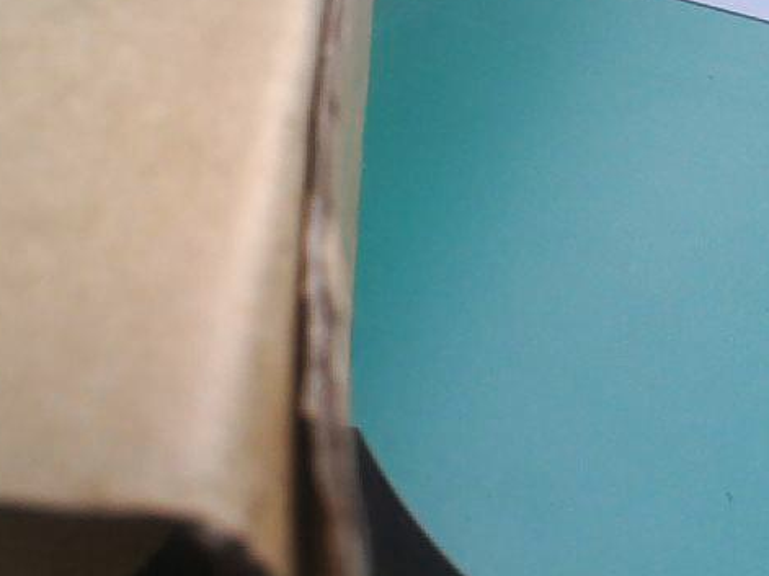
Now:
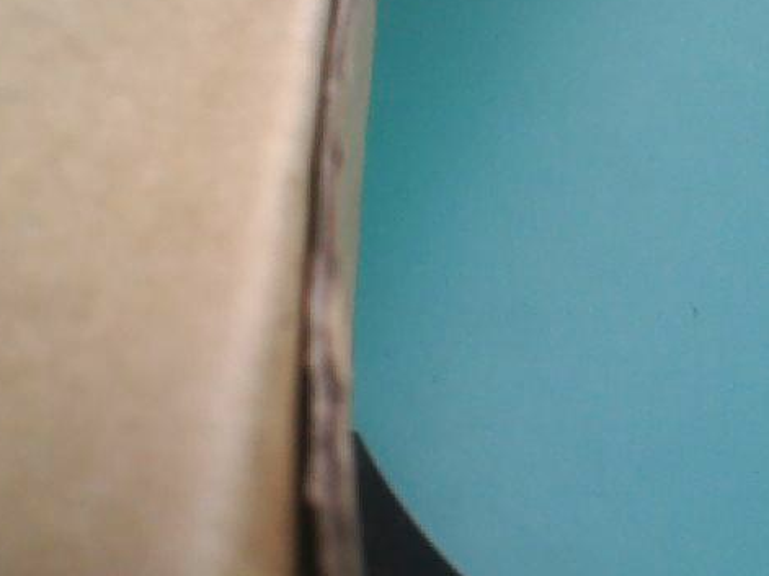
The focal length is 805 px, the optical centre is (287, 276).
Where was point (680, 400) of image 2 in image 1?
[716, 554]
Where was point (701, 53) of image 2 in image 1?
[728, 167]
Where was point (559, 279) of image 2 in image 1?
[579, 404]
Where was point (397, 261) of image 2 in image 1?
[401, 372]
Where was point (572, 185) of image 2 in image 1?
[593, 299]
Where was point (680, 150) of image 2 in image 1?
[708, 270]
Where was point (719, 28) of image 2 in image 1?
[746, 143]
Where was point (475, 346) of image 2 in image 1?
[486, 476]
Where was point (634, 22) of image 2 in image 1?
[657, 131]
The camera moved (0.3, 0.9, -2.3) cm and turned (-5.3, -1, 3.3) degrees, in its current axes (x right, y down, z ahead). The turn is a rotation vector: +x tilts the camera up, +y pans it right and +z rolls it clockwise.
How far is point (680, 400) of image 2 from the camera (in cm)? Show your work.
Same point in image 1: (716, 554)
Lens distortion: small
With the camera's turn undone = (716, 554) rotated by (5.3, 1, -3.3) degrees = (736, 450)
Shift in x = 736 - 680 = 56 px
Pixels from centre = 736 - 287 = 449 px
Depth = (focal length × move right - pixels from centre × move ahead) / shift = (805 × 0.3 - 449 × (-2.3)) / 56 = (241.5 - (-1032.7)) / 56 = 1274.2 / 56 = 22.8 cm
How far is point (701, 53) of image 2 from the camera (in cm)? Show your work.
Same point in image 1: (728, 167)
Lens distortion: small
With the camera's turn undone = (728, 167) rotated by (5.3, 1, -3.3) degrees = (746, 62)
Shift in x = 746 - 701 = 45 px
Pixels from centre = 746 - 287 = 459 px
Depth = (focal length × move right - pixels from centre × move ahead) / shift = (805 × 0.3 - 459 × (-2.3)) / 45 = (241.5 - (-1055.7)) / 45 = 1297.2 / 45 = 28.8 cm
